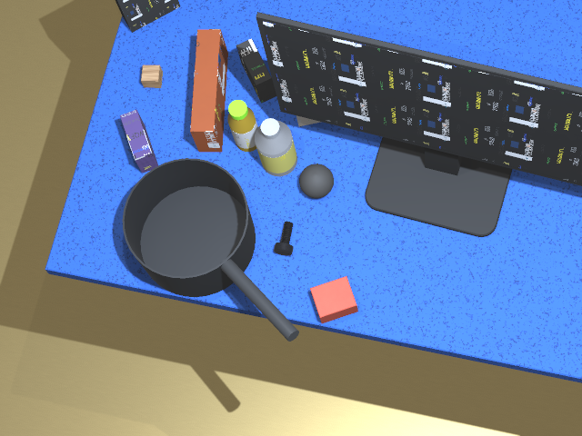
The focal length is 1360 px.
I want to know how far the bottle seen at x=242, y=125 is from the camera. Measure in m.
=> Approximately 2.19 meters.
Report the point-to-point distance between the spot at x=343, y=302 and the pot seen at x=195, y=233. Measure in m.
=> ~0.28 meters
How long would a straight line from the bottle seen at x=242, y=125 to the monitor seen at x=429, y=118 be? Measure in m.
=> Close to 0.34 meters.
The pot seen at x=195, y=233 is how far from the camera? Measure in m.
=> 2.24 meters.
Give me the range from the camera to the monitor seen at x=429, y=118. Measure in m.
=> 2.01 meters, roughly.
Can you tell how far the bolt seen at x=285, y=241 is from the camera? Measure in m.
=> About 2.20 meters from the camera.
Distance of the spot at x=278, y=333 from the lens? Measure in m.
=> Approximately 3.11 meters.
